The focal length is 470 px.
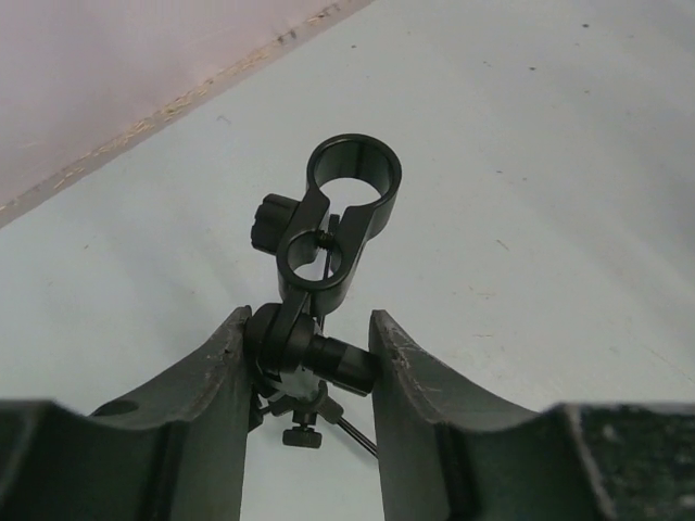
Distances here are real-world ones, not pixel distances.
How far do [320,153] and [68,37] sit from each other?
25.4cm

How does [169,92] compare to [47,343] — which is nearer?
[47,343]

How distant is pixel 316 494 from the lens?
0.28 metres

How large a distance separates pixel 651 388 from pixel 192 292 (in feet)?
1.00

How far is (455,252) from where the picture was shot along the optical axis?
1.091ft

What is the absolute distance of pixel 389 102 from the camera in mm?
377

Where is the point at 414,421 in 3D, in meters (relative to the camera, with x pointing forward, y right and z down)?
(0.074, 0.010, 0.025)

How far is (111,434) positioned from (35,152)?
38.1cm

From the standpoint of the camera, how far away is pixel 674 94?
375 millimetres

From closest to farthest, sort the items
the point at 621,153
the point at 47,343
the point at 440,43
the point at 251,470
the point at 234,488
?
the point at 234,488
the point at 251,470
the point at 47,343
the point at 621,153
the point at 440,43

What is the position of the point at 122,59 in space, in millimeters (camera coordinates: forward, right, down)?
(329, -164, -146)

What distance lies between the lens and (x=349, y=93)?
1.246 feet

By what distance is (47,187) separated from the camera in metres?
0.36

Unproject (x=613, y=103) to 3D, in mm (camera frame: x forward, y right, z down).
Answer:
(373, 206, -122)

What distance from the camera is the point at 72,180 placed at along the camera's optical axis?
0.36 m

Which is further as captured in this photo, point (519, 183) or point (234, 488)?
point (519, 183)

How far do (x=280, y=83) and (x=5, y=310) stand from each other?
272 millimetres

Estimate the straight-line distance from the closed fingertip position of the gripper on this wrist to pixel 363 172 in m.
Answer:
0.05

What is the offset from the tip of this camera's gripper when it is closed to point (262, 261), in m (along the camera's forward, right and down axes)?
(0.182, -0.051, -0.019)

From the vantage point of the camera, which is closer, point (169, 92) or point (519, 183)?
point (519, 183)

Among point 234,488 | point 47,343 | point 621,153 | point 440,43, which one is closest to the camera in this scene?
point 234,488

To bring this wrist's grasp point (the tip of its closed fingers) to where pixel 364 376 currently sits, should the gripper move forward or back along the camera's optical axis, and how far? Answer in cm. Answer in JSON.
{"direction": "back", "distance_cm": 2.7}

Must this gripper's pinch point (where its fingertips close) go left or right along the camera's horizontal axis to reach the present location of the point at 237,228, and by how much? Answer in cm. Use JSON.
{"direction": "left", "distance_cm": 7.1}

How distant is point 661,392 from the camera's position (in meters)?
0.30

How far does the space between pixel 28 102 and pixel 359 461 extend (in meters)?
0.33

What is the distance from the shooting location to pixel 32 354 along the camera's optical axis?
12.16 inches

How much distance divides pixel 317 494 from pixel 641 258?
26.6 centimetres
